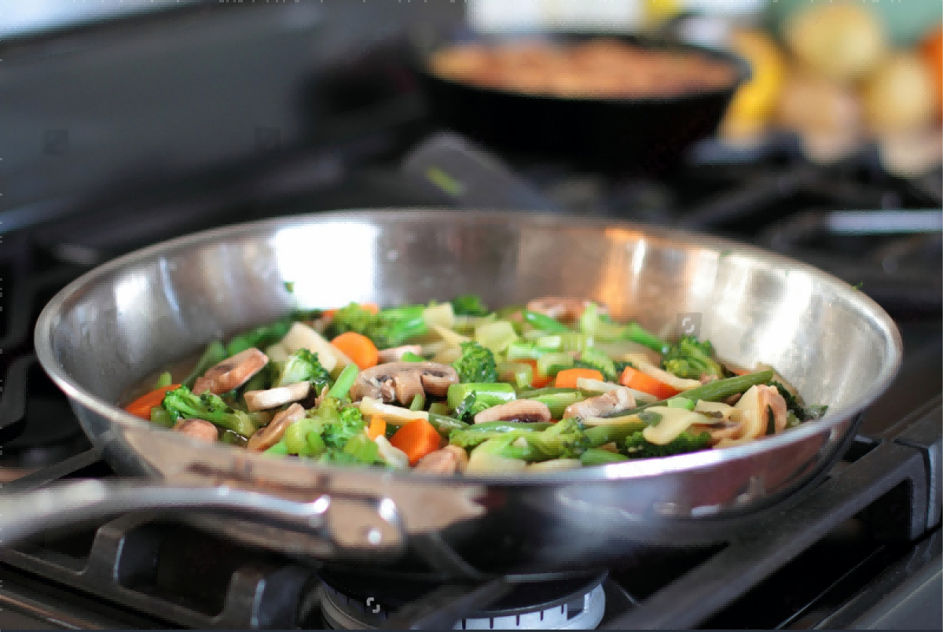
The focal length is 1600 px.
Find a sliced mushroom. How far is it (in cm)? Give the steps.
Position in the image: (402, 376)
Opposite edges: (350, 387), (457, 373)
Size in pixels = √((457 - 350)² + (387 - 373)²) = 108 px
Real size ≈ 3.8 cm
Distance = focal length · real size / size in pixels = 1600 · 3.8 / 108 = 56.3 cm
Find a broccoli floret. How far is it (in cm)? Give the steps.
Position in the image: (379, 324)
Opposite edges: (330, 322), (424, 325)
Size in pixels = √((424 - 330)² + (325 - 322)²) = 94 px
Real size ≈ 3.7 cm
Distance = focal length · real size / size in pixels = 1600 · 3.7 / 94 = 63.0 cm
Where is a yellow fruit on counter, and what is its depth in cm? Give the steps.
Position in the image: (760, 80)
Opposite edges: (753, 126), (760, 31)
Size in pixels = √((760 - 753)² + (126 - 31)²) = 95 px
Real size ≈ 7.0 cm
Distance = focal length · real size / size in pixels = 1600 · 7.0 / 95 = 117.9 cm
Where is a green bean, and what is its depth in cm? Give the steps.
Position in the image: (713, 390)
Opposite edges: (613, 416), (772, 374)
Size in pixels = √((772 - 613)² + (416 - 374)²) = 164 px
Real size ≈ 5.7 cm
Distance = focal length · real size / size in pixels = 1600 · 5.7 / 164 = 55.6 cm
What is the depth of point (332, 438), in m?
0.508
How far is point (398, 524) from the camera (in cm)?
45.4
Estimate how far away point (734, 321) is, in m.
0.624
